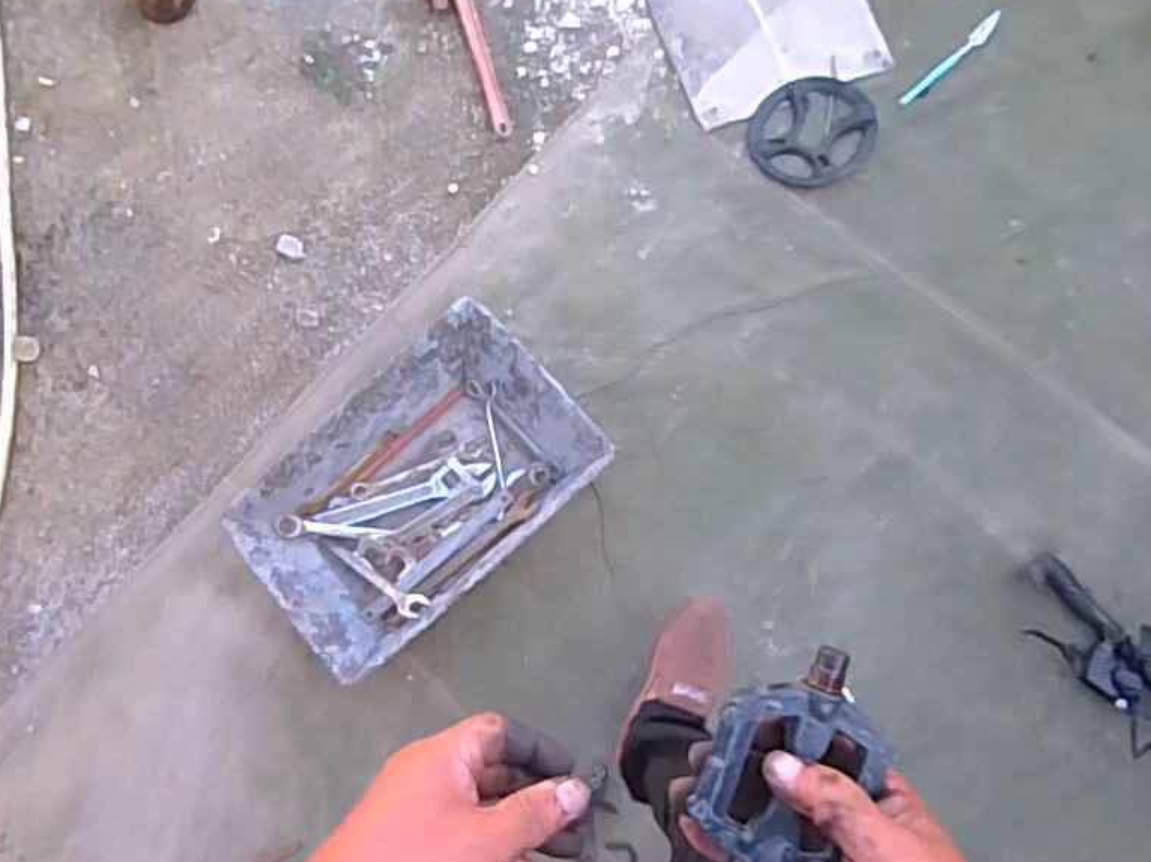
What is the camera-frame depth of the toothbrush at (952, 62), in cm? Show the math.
Edges: (902, 107), (1002, 14)
Real span parallel to the image plane ≈ 20.4 cm
Span in pixels = sqrt((1002 - 902)^2 + (107 - 14)^2) = 137 px
Focal length ≈ 890 px
Distance from the camera = focal length * real span / span in pixels = 890 * 20.4 / 137 = 132.5 cm
